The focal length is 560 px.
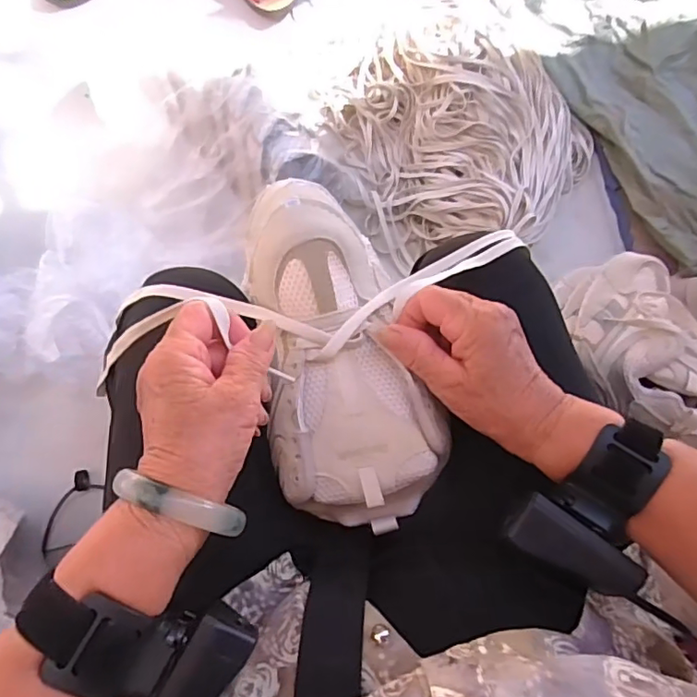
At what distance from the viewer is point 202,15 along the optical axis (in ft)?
2.914

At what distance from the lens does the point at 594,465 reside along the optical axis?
29.4 centimetres

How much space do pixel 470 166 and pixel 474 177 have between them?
0.018 meters

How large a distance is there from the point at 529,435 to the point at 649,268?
0.401m

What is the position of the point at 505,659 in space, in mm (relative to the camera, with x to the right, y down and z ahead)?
(60, 118, 213)

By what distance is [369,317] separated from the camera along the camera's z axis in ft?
1.202

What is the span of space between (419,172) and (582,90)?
11.84 inches

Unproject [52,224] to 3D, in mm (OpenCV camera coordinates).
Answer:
(-380, -158, 711)

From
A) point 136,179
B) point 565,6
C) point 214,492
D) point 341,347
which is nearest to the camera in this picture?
point 214,492

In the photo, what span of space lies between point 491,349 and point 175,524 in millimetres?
187

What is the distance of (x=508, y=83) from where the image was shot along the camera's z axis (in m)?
0.832

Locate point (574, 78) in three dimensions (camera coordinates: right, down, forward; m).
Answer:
(0.360, -0.430, 0.893)

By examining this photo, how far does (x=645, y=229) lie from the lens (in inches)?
35.29

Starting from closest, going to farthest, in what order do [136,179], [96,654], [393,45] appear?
[96,654] → [136,179] → [393,45]

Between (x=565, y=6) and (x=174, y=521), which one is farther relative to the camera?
(x=565, y=6)

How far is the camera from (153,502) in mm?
250

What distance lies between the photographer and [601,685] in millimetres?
211

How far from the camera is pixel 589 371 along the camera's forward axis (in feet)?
1.731

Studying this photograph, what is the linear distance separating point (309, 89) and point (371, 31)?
130 mm

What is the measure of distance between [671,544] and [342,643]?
0.173m

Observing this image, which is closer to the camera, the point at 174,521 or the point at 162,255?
the point at 174,521

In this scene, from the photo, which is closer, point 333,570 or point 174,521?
point 174,521

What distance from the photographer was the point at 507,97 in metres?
0.825
